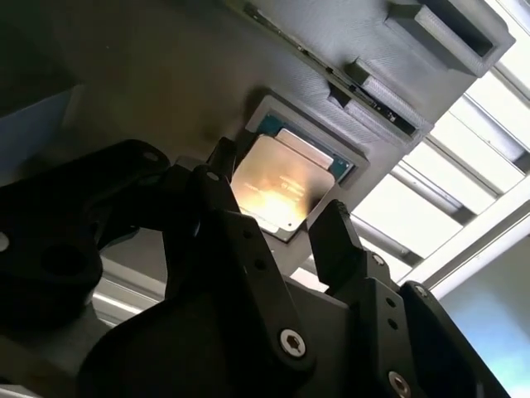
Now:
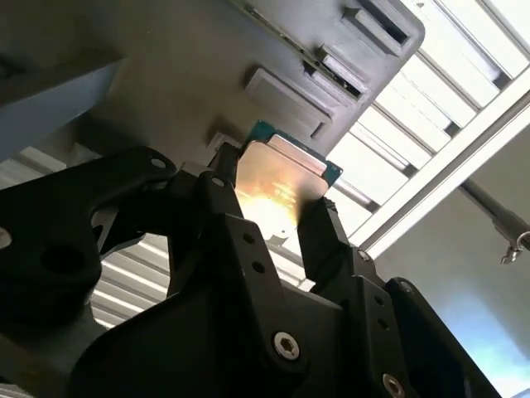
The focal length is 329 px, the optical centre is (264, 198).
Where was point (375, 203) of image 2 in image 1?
[415, 254]
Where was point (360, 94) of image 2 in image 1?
[415, 130]
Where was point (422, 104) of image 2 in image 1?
[489, 133]
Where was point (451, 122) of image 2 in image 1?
[524, 152]
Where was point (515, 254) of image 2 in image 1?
out of view
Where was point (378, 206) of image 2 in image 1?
[421, 259]
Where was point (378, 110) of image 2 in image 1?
[429, 144]
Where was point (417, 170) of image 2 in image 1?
[475, 215]
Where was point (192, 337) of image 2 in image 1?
on the gripper
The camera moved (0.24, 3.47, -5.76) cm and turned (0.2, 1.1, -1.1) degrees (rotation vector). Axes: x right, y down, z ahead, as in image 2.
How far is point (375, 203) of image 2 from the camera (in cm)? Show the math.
Match in image 1: (415, 254)
Lens distortion: small
Corrected for the turn = (415, 254) rotated by (-0.2, -1.1, 1.1) degrees = (406, 258)
Shift in y = 258 − 203 = 55 px
Pixels from centre = 258 − 198 = 60 px
Depth = (focal length × move down − pixels from centre × move ahead) ÷ shift = (329 × 3.47 − 60 × (-5.76)) ÷ 55 = (1141.63 − (-345.6)) ÷ 55 = 1487.23 ÷ 55 = 27.0 cm
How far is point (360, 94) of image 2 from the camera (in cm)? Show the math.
Match in image 1: (415, 130)
Lens distortion: small
Corrected for the turn = (415, 130) rotated by (-0.2, -1.1, 1.1) degrees = (409, 135)
Shift in x = 409 − 360 = 49 px
Pixels from centre = 409 − 264 = 145 px
Depth = (focal length × move right − pixels from centre × move ahead) ÷ shift = (329 × 0.24 − 145 × (-5.76)) ÷ 49 = (78.96 − (-835.2)) ÷ 49 = 914.16 ÷ 49 = 18.7 cm
